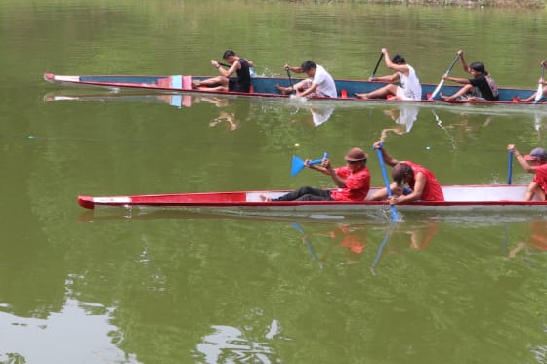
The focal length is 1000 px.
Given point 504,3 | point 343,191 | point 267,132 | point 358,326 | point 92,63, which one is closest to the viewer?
point 358,326

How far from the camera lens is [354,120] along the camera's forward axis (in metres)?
15.6

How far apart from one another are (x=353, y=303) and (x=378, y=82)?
8.63 metres

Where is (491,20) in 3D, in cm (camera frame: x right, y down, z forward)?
(576, -429, 2584)

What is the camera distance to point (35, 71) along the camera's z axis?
17868 millimetres

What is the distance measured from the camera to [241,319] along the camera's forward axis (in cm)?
804

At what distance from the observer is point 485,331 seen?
7.76 metres

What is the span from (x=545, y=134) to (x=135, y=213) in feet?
22.9

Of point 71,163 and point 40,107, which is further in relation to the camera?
point 40,107

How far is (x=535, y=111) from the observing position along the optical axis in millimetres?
16064

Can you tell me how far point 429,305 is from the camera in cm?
824

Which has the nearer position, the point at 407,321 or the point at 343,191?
the point at 407,321

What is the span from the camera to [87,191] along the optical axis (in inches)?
446

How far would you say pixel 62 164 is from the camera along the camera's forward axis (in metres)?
12.4

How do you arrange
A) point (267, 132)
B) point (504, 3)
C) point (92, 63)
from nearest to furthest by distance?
point (267, 132), point (92, 63), point (504, 3)

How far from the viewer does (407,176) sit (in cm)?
1065

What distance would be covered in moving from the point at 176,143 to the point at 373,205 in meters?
4.01

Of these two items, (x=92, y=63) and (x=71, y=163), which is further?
(x=92, y=63)

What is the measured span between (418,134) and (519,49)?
300 inches

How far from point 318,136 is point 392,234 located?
456 centimetres

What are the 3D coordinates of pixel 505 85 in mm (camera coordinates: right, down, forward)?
(4230, -1759, 17867)

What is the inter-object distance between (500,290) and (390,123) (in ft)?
23.3

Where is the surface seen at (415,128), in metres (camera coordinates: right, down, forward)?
(2.18, -0.82, 15.20)
